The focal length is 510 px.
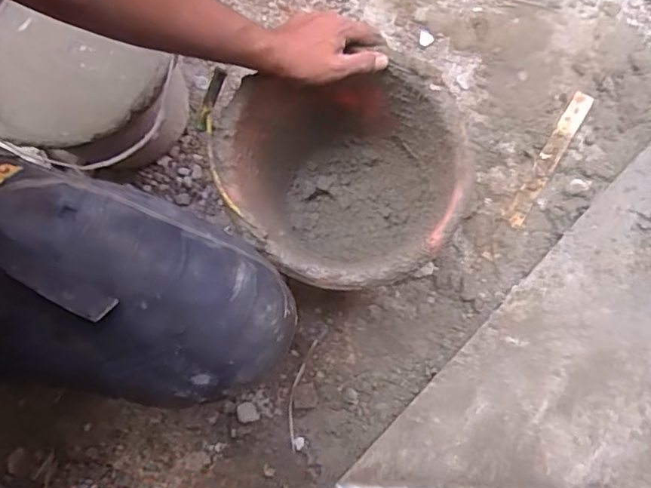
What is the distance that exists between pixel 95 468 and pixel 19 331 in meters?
0.36

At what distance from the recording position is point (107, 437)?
71.1cm

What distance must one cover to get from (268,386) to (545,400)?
1.151 feet

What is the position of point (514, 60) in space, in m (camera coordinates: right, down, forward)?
(0.294, -0.286, 0.777)

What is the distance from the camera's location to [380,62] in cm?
57.8

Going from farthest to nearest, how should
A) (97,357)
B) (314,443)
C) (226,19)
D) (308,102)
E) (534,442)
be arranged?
1. (308,102)
2. (314,443)
3. (534,442)
4. (226,19)
5. (97,357)

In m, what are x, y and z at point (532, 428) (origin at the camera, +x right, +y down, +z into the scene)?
(0.245, 0.218, 0.590)

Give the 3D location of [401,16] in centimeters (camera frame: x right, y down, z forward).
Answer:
(12.4, -36.7, 81.6)

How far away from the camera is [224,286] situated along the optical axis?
43.8 cm

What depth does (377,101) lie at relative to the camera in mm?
668

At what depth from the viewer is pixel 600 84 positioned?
2.504 ft

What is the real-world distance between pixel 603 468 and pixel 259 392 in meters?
0.43

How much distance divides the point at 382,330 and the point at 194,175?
1.205 ft

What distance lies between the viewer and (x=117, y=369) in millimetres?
437

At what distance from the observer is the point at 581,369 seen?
60.3 cm

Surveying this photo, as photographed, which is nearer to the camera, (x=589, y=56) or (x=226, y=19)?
(x=226, y=19)

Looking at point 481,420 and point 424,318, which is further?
point 424,318

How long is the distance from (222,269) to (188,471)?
37.7 cm

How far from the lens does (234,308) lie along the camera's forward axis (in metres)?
0.44

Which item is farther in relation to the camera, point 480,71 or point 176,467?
point 480,71

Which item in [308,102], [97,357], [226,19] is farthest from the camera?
[308,102]

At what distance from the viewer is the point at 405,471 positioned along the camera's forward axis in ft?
1.94

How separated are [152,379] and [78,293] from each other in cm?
9.2
